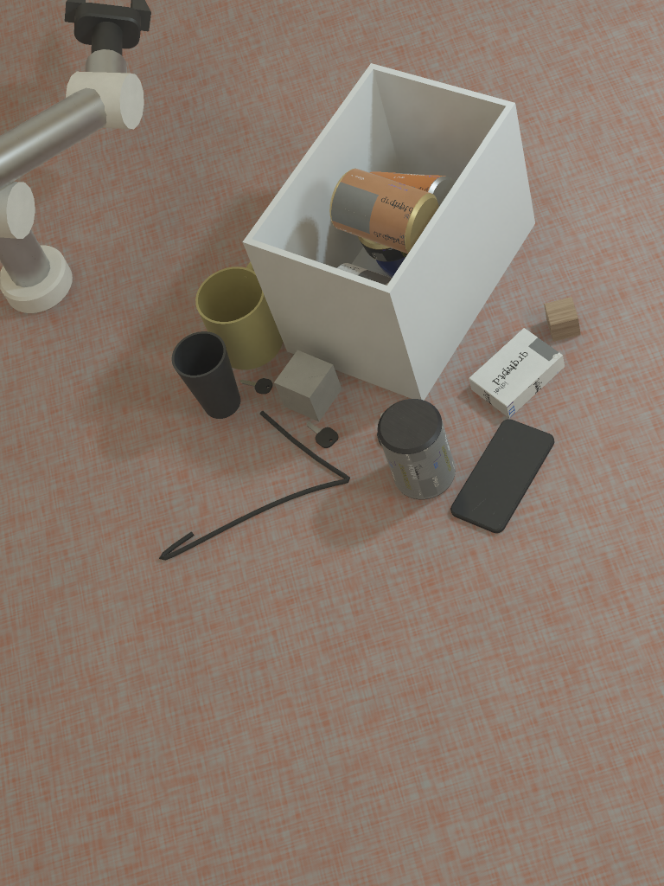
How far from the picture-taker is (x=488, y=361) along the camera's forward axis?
1.92 meters

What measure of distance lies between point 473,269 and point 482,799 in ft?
2.11

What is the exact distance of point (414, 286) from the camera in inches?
71.00

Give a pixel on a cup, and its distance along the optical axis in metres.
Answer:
(207, 373), 1.894 metres

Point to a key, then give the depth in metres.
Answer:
[324,435], 1.937 metres

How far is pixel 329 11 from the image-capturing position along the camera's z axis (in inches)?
92.22

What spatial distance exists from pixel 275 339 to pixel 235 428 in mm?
127

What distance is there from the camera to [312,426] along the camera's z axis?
6.394 ft

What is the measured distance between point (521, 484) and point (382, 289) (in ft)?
0.93

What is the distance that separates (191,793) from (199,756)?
0.04 meters

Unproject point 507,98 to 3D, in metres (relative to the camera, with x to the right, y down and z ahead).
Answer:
(0.241, -0.471, 2.174)

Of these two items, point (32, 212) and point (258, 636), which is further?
point (32, 212)

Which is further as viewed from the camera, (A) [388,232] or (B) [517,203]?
(B) [517,203]

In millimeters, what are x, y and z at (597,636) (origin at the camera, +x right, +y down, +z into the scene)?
(288, 209, 1723)

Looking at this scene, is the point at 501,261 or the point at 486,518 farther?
the point at 501,261

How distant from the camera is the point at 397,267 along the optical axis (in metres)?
2.04

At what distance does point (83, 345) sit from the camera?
210.0 centimetres

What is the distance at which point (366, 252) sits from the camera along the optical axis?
2.08 meters

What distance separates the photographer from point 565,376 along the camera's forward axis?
1911 millimetres
